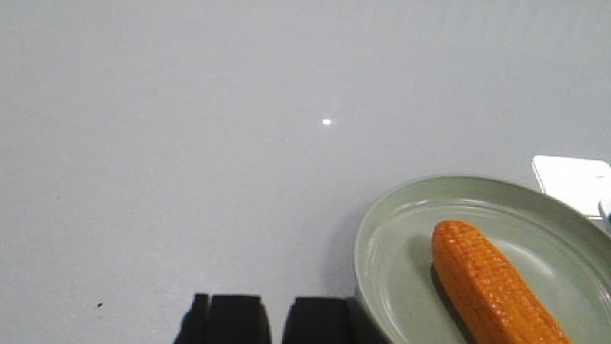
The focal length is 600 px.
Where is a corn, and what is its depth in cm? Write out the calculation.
Pixel: (504, 313)
Edges: (470, 341), (533, 293)
Size in pixels = sqrt((533 - 470)^2 + (341 - 293)^2) = 79 px
Physical size ≈ 4.8 cm
Distance from the camera = focal length * physical size / size in pixels = 600 * 4.8 / 79 = 36.5 cm
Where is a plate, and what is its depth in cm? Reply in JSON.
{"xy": [399, 287], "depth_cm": 40.8}
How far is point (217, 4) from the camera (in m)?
0.692
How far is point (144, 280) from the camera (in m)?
0.404
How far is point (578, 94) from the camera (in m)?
0.618
